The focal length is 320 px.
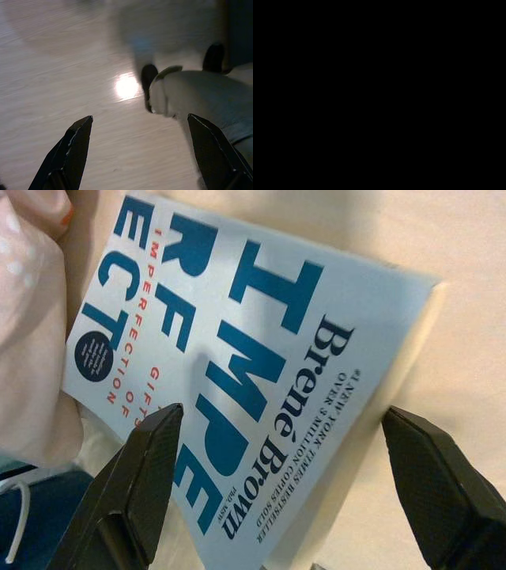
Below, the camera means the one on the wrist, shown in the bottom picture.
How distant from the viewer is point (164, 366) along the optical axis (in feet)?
0.507

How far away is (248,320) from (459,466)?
8.1 cm

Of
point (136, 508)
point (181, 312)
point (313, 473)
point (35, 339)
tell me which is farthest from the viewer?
point (35, 339)

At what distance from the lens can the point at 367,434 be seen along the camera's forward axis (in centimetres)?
9.7

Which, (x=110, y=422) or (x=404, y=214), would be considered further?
(x=110, y=422)

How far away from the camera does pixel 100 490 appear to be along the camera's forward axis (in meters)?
0.069

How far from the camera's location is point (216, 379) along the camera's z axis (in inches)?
5.23

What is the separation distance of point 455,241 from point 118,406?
0.181 metres

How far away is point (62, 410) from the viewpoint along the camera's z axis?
24.1 cm

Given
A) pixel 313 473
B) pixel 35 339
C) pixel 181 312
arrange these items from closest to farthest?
1. pixel 313 473
2. pixel 181 312
3. pixel 35 339

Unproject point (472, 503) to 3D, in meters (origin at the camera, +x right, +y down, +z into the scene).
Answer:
(0.046, 0.027, 0.067)

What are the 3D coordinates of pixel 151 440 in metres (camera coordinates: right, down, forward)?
(-0.025, 0.016, 0.080)

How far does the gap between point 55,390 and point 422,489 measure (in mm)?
232

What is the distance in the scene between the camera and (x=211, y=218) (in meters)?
0.138

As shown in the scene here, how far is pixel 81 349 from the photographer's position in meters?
0.216

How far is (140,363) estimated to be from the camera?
0.169 meters

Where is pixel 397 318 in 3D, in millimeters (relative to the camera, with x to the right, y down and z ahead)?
(40, -16, 88)

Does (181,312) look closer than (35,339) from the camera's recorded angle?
Yes

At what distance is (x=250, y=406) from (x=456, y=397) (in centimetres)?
7.5

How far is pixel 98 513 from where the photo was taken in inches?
2.50

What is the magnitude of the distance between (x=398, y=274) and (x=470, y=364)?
0.049 m

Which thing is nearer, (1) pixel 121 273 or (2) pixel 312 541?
(2) pixel 312 541

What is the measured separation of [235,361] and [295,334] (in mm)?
29
